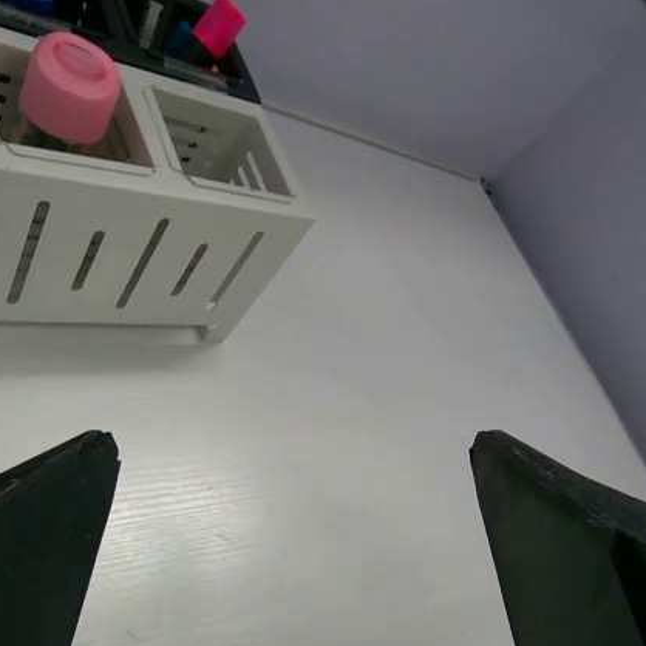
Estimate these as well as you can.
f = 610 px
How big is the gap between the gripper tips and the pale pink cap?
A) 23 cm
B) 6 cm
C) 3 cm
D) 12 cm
A) 23 cm
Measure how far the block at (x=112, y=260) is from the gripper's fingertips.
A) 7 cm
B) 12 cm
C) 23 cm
C) 23 cm
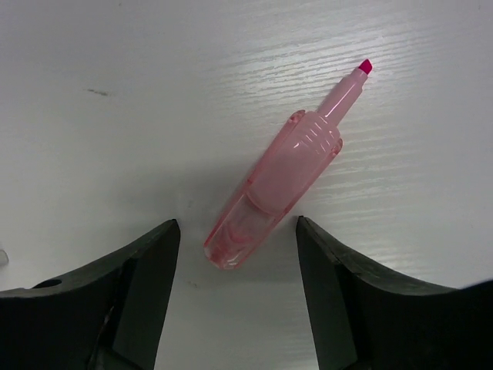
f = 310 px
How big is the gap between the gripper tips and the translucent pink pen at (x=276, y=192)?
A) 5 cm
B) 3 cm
B) 3 cm
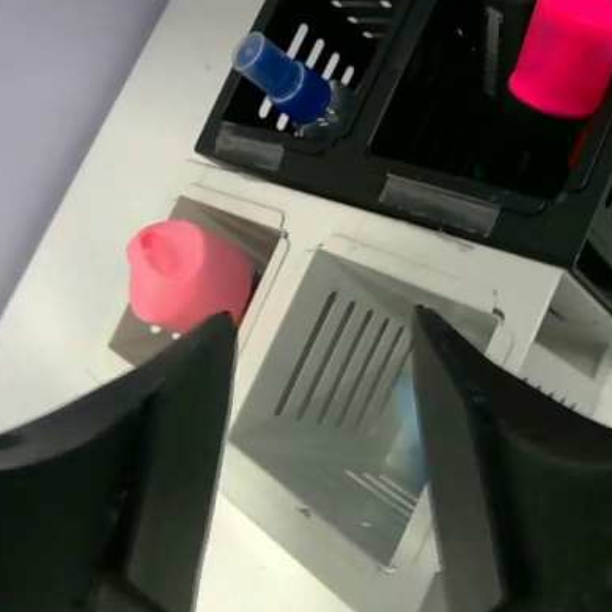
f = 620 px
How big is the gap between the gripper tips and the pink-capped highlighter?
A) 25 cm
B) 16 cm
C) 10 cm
C) 10 cm
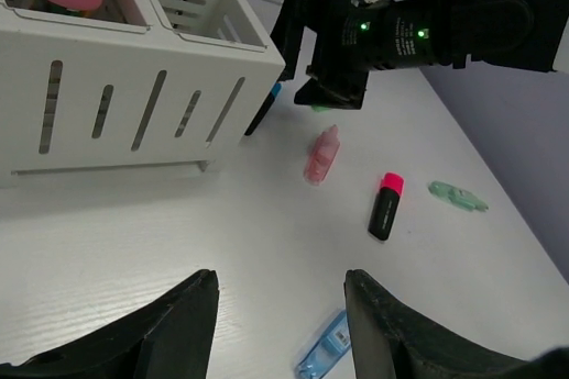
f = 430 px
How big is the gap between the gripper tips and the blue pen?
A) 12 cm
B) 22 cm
B) 22 cm
